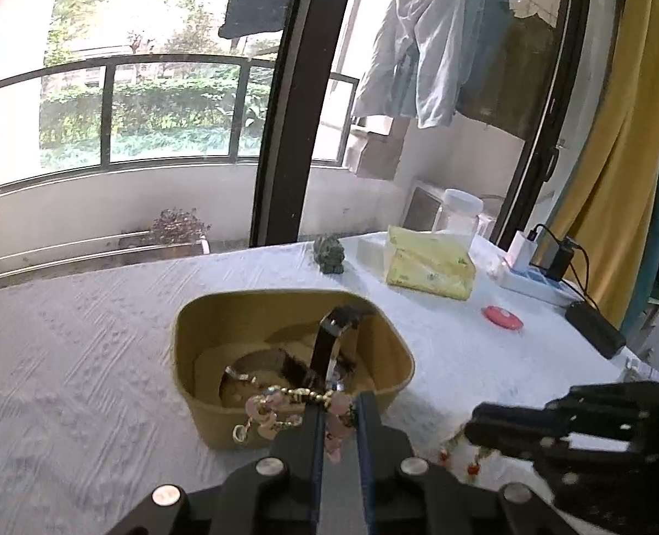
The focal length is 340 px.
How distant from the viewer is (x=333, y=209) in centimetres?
227.6

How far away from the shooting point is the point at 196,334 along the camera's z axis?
24.7 centimetres

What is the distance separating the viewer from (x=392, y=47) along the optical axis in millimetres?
1315

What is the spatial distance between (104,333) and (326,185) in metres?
1.993

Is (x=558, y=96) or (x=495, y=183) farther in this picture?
(x=495, y=183)

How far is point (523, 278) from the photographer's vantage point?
480 millimetres

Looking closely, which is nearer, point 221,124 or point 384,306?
point 384,306

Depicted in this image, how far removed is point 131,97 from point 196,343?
70.64 inches

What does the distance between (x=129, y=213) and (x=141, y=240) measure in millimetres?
172

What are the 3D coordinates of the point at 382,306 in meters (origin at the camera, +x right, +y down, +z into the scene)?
(0.062, 0.045, 0.384)

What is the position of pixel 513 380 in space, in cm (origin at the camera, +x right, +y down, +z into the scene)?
(19.8, 11.4, 30.6)

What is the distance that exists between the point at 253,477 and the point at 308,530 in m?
0.019

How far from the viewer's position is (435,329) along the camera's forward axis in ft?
1.189

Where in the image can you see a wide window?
[122, 104]

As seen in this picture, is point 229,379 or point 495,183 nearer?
point 229,379

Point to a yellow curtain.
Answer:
(631, 131)

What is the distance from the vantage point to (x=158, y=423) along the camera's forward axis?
199mm

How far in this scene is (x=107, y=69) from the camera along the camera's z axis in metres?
1.246

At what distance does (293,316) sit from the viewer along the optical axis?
0.286 metres
